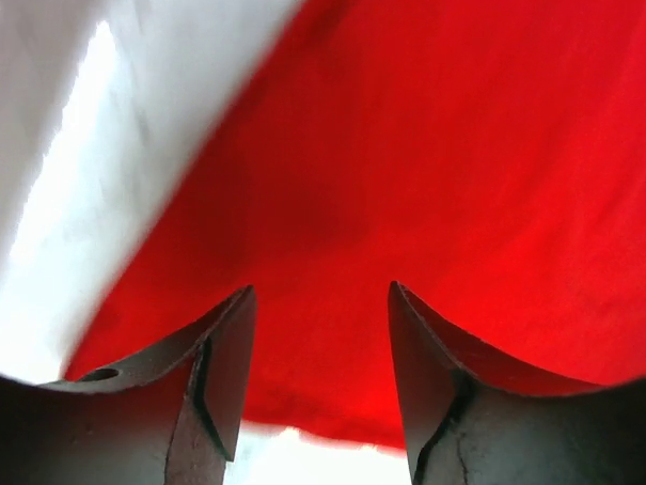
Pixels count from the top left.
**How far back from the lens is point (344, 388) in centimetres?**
20.0 centimeters

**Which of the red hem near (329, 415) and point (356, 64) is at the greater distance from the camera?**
The red hem near (329, 415)

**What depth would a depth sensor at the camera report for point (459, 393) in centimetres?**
7.1 centimeters

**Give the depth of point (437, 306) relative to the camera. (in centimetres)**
19.7 centimeters

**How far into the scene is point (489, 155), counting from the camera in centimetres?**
17.0 centimeters

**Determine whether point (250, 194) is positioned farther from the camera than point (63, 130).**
Yes

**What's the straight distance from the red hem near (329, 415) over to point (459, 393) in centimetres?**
14.8 centimeters

